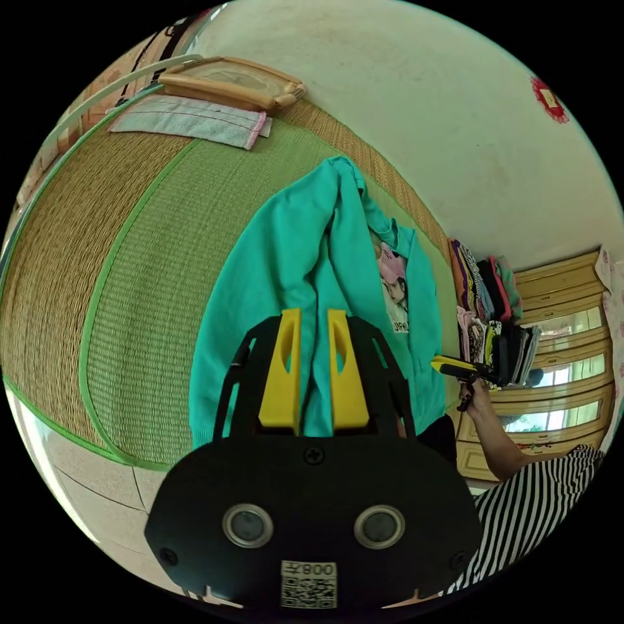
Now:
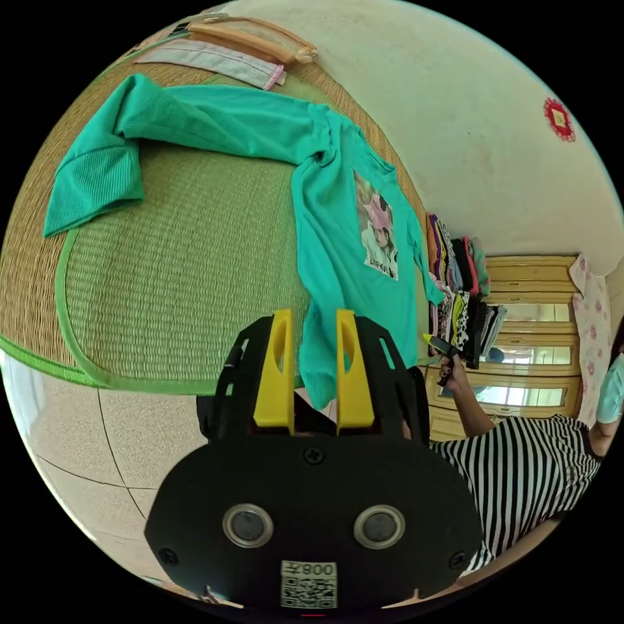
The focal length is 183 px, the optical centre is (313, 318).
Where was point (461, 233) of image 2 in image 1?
[486, 253]
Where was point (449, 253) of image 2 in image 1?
[476, 280]
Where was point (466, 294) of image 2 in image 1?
[498, 324]
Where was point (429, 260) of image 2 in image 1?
[456, 293]
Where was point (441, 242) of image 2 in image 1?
[466, 270]
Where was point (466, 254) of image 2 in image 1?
[494, 276]
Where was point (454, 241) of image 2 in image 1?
[480, 264]
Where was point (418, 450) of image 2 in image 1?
on the gripper
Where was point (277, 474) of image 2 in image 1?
on the gripper
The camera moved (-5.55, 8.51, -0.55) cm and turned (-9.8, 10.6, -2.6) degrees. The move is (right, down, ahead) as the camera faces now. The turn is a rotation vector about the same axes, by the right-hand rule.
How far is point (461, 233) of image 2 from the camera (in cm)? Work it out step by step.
In image 1: (486, 253)
Lens distortion: too large to triangulate
Depth by eye ≈ 118.8 cm
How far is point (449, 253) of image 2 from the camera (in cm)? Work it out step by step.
In image 1: (476, 280)
Lens distortion: too large to triangulate
Depth by eye ≈ 93.1 cm
